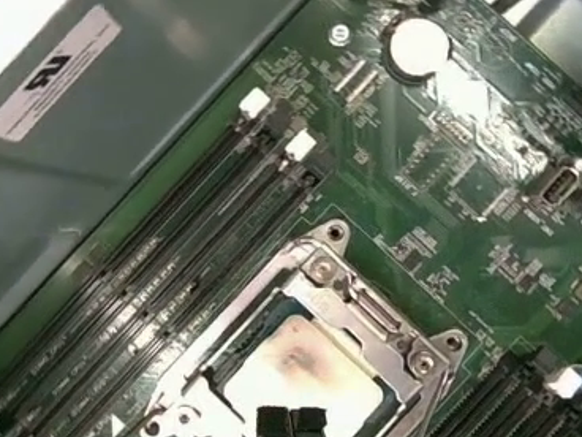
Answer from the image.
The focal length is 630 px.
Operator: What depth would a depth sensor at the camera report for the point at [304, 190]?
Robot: 21.6 cm.
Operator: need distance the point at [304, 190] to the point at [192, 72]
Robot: 5.9 cm.
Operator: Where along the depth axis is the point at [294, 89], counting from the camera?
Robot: 22.1 cm.
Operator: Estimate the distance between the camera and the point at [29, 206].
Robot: 15.2 cm.
